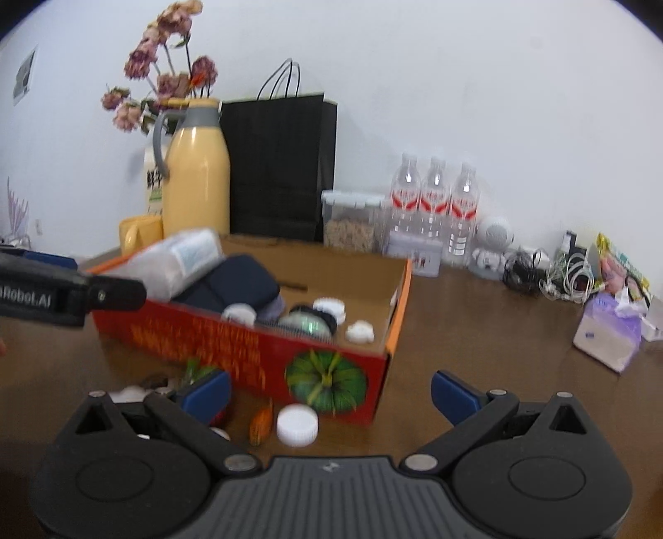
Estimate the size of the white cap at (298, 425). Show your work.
True size ≈ 2.9 cm
Endpoints: (276, 425), (318, 425)
Size in the image = 318 − 276 = 42 px
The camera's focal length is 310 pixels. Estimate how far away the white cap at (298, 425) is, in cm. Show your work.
Distance from the camera = focal length × true size / size in the image = 310 × 2.9 / 42 = 21.4 cm
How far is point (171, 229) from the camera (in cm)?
51.9
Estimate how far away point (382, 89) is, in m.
0.558
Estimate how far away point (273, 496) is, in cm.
4.6
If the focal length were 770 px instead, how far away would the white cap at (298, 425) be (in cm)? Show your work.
Distance from the camera = focal length × true size / size in the image = 770 × 2.9 / 42 = 53.2 cm
